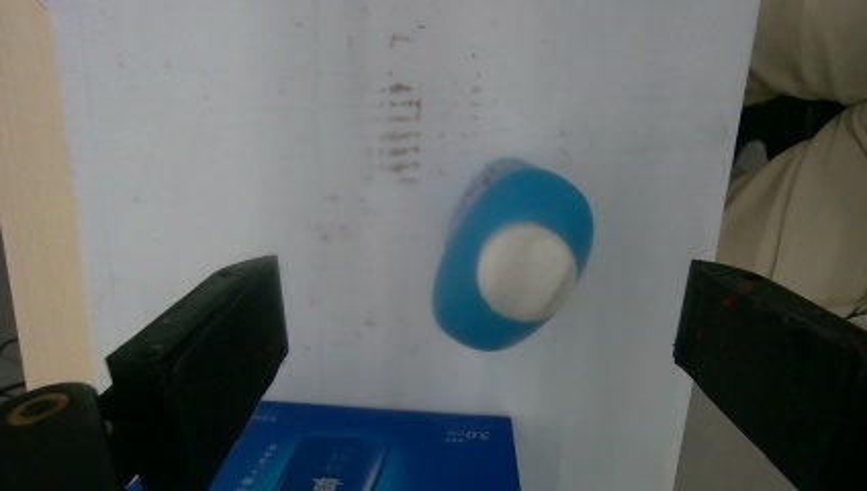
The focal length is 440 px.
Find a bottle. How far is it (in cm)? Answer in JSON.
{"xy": [512, 254], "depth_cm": 14.5}
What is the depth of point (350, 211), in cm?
33.8
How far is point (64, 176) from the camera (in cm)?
34.5
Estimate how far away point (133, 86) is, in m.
0.331
